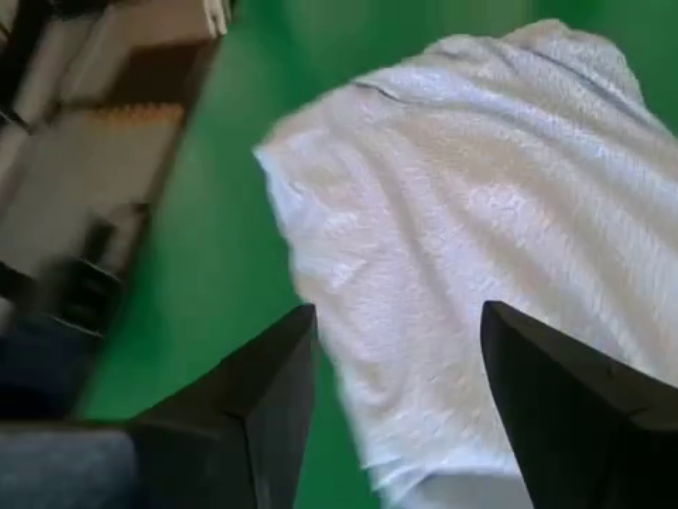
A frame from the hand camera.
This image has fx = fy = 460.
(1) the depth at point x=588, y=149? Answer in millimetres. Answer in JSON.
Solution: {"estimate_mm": 265}
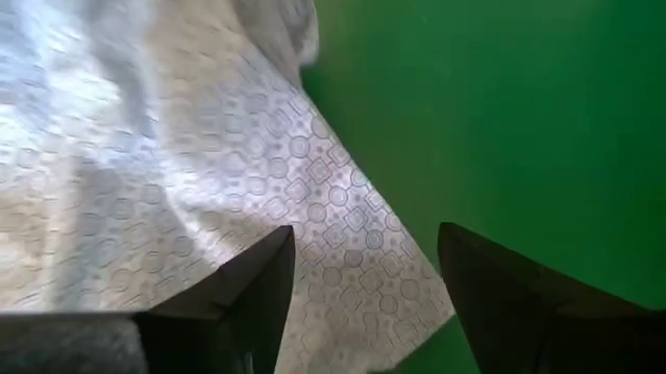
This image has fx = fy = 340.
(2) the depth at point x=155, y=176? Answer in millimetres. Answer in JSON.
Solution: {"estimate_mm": 151}
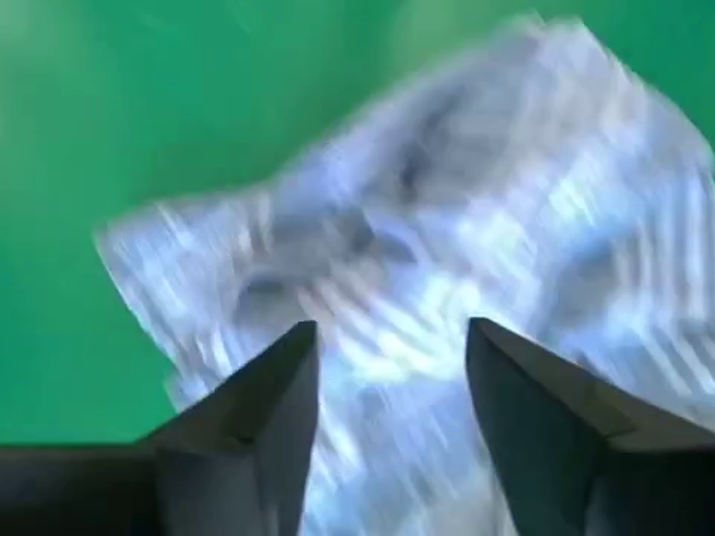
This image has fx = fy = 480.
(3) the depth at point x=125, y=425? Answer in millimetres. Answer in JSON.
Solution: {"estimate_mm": 354}
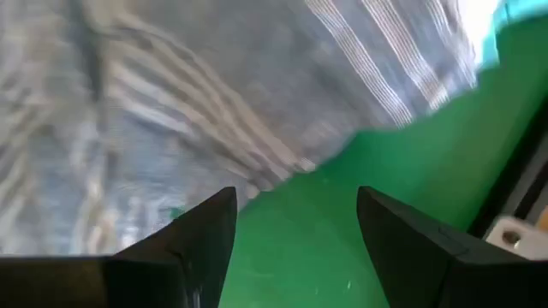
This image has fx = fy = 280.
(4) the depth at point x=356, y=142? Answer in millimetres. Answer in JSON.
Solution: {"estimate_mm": 192}
